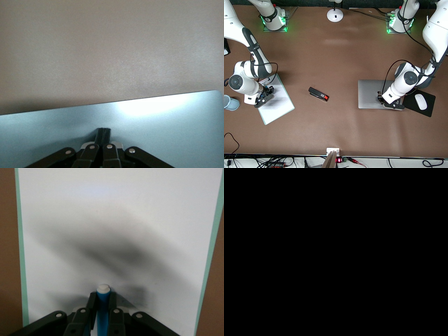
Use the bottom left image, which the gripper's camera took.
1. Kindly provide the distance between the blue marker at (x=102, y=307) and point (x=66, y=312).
about 5.5 cm
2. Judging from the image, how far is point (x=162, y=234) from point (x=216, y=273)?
about 7.8 cm
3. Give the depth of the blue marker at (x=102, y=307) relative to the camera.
about 15.0 cm
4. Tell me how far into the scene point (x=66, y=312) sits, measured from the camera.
about 17.2 cm
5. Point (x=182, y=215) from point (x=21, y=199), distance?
about 17.8 cm
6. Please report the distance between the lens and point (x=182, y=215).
about 14.3 cm
